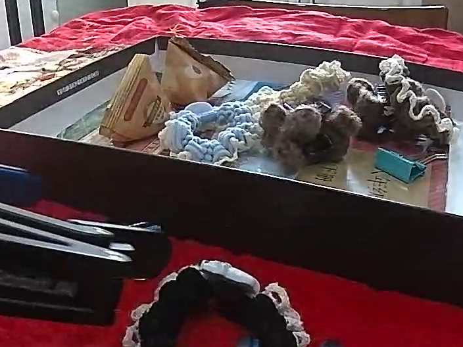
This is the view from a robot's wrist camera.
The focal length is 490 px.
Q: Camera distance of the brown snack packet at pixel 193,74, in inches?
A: 13.1 inches
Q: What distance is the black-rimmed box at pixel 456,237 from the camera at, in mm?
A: 178 millimetres
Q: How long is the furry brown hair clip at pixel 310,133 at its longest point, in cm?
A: 5.2 centimetres
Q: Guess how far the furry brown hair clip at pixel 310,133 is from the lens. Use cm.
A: 26.6 centimetres
